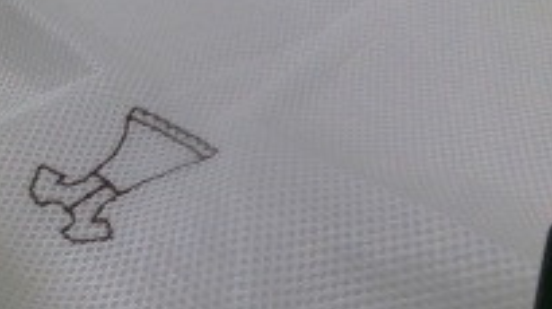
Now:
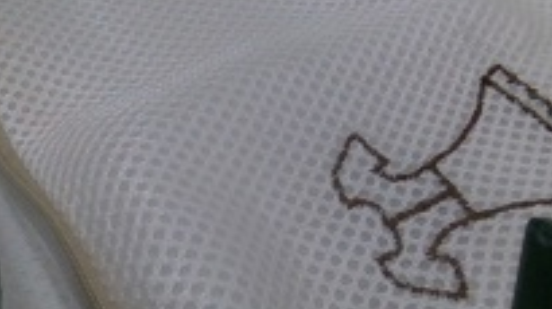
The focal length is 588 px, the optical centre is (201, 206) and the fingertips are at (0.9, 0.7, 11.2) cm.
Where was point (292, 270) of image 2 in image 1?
[1, 245]
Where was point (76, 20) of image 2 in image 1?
out of view
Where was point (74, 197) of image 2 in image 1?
out of view
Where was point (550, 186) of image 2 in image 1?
[163, 167]
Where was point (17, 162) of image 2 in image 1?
out of view
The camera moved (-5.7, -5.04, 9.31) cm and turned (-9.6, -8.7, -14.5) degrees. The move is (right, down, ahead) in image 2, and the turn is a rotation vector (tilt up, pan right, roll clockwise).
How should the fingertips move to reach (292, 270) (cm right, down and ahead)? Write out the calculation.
In image 1: (1, 245)
Lens distortion: small
Corrected for the turn = (1, 245) rotated by (9.6, 8.7, 14.5) degrees = (103, 109)
Parallax in x = 103 - 292 = -189 px
Pixels from centre = 103 - 201 = -98 px
Depth = (focal length × move right - pixels from centre × move ahead) / parallax = (588 × (-5.7) - (-98) × 9.31) / (-189) = (-3351.6 - (-912.38)) / (-189) = -2439.22 / (-189) = 12.9 cm
Right of the camera = (x - centre x) × depth / focal length = (292 - 201) × 12.9 / 588 = 2.0 cm
Down from the camera = (y - centre y) × depth / focal length = (270 - 206) × 12.9 / 588 = 1.4 cm
From the fingertips = (right, down, depth) - fingertips = (2.0, 1.4, 12.9) - (0.9, 0.7, 11.2) = (1.1, 0.7, 1.7) cm
Between the fingers? maybe
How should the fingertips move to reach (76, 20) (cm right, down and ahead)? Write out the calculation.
In image 1: out of view, so can't triangulate
Estimated depth ≈ 17.6 cm
Right of the camera = (x - centre x) × depth / focal length = (76 - 201) × 17.6 / 588 = -3.7 cm
Down from the camera = (y - centre y) × depth / focal length = (20 - 206) × 17.6 / 588 = -5.6 cm
From the fingertips = (right, down, depth) - fingertips = (-3.7, -5.6, 17.6) - (0.9, 0.7, 11.2) = (-4.6, -6.3, 6.4) cm
Between the fingers? no
